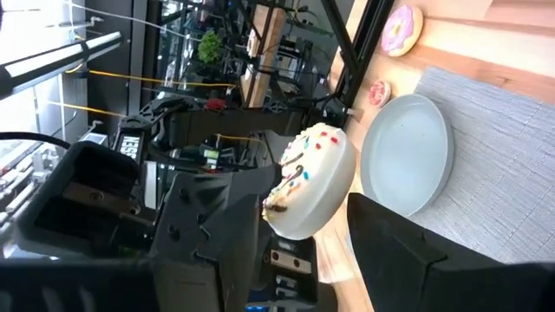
**Question:** Please report the distance between the fingertips and the white-iced sprinkled donut seen at (x=314, y=177). Report lengths in centimetres.
**Answer:** From the end effector fingertips to the white-iced sprinkled donut seen at (x=314, y=177) it is 2.2 cm.

